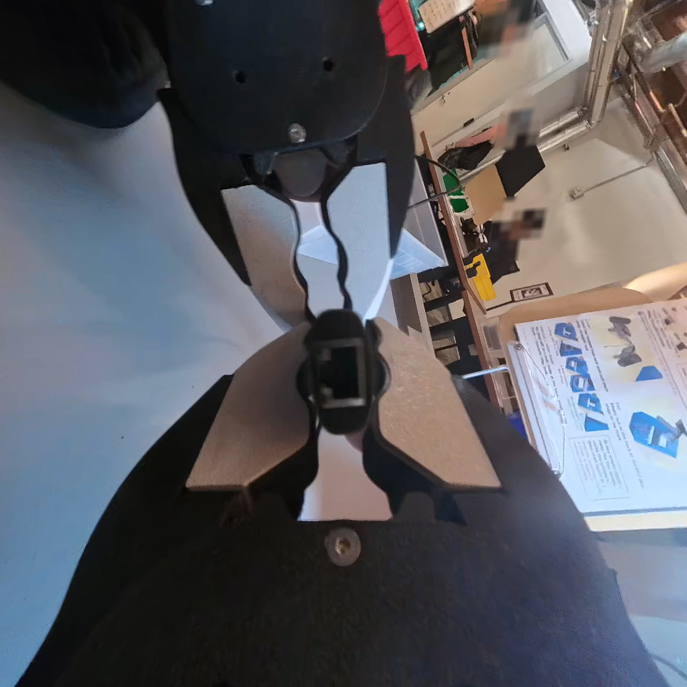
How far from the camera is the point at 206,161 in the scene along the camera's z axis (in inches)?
4.32

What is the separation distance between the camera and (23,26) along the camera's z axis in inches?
5.12

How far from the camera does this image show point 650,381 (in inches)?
16.81

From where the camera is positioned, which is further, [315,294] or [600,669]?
[315,294]

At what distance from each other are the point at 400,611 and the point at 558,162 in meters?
5.840

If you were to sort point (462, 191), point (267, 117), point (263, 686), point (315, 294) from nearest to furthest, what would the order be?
point (263, 686) < point (267, 117) < point (315, 294) < point (462, 191)

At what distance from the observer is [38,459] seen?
11.2cm

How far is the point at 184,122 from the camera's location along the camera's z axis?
10.4cm

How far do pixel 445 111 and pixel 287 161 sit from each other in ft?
20.205

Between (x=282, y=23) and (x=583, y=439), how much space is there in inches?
21.83

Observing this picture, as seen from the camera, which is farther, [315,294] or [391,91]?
[315,294]

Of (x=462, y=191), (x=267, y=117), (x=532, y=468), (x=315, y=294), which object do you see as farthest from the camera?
(x=462, y=191)

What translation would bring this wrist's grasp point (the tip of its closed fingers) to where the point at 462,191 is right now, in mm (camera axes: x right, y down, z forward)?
(884, -1119, 1991)

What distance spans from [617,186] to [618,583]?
475.7cm

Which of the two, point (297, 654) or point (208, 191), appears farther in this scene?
point (208, 191)

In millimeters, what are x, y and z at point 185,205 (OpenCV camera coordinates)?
(-110, -96, 200)

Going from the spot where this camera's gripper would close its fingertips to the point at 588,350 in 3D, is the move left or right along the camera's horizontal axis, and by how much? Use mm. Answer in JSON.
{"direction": "right", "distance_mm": 387}

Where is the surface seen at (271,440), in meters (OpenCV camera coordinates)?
(-0.018, 0.024, 0.072)

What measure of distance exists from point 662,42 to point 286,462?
5.227 m

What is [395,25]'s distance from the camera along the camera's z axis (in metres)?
0.615

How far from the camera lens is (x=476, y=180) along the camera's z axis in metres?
1.989

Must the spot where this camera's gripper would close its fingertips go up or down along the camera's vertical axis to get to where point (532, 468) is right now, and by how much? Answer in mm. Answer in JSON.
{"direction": "down", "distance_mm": 37}

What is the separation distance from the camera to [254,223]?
122 millimetres

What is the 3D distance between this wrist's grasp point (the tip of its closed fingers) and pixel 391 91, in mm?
95

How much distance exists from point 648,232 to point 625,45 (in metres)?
2.055

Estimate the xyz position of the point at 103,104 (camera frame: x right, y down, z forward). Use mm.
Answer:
(-131, -130, 157)

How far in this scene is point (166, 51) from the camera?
11.4 centimetres
